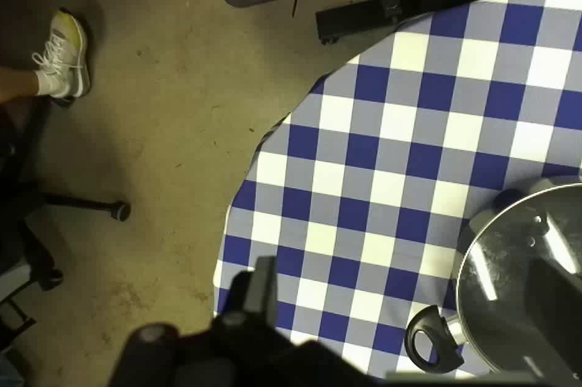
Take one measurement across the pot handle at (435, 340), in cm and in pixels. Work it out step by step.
Physical span ≈ 5.7 cm
Endpoints: (409, 356), (450, 332)
Span in pixels = √((450 - 409)² + (356 - 332)²) = 48 px
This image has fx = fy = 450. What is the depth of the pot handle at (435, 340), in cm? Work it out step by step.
Distance = focal length · physical span / span in pixels = 450 · 5.7 / 48 = 53.4 cm
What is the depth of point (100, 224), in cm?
167.0
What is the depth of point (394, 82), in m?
0.577
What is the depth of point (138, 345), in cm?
10.3
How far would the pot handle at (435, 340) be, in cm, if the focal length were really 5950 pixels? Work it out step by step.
Distance = focal length · physical span / span in pixels = 5950 · 5.7 / 48 = 706.6 cm
